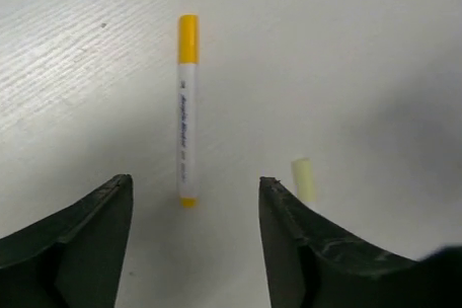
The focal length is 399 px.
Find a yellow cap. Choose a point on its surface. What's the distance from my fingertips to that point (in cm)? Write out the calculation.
Where the fingertips would meet: at (193, 185), depth ~ 14.9 cm
Yellow cap: at (188, 40), depth ~ 25.5 cm
Ahead = object depth - fingertip depth = 25.5 - 14.9 = 10.6 cm
Right of the fingertips ~ -0.7 cm
Down from the fingertips ~ -8.1 cm
Total distance = sqrt(ahead**2 + right**2 + down**2) = sqrt(10.6**2 + (-0.7)**2 + (-8.1)**2) = 13.4 cm
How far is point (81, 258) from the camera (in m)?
0.089
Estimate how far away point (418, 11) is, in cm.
30.8
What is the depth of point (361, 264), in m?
0.068
